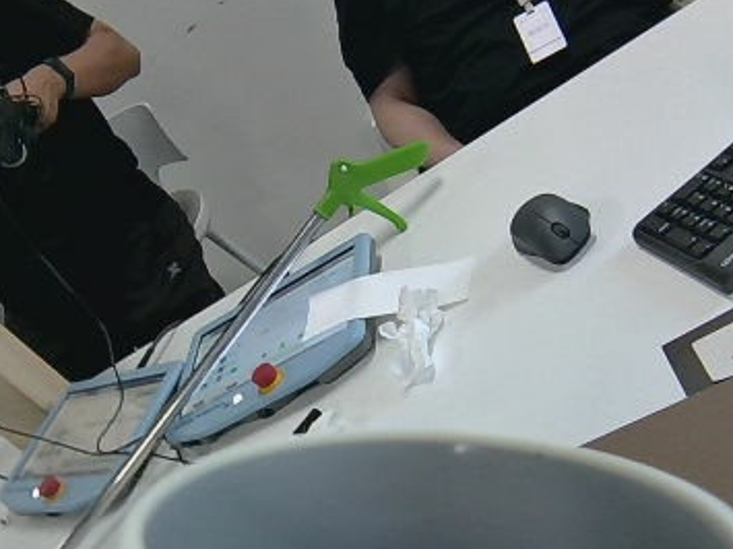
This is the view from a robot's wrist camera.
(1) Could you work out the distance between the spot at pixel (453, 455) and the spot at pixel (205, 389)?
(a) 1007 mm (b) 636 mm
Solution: (a)
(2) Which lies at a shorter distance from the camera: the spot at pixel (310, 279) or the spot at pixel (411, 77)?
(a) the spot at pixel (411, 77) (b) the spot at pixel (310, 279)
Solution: (b)
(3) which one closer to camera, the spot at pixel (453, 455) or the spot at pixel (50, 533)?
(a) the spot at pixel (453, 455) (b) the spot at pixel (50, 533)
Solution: (a)
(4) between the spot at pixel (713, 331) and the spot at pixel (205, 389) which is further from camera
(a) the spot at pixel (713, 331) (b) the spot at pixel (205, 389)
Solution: (b)
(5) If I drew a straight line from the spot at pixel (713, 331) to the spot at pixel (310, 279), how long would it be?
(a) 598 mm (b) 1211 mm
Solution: (a)
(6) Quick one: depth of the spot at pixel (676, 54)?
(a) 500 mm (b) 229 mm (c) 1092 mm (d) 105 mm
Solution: (c)
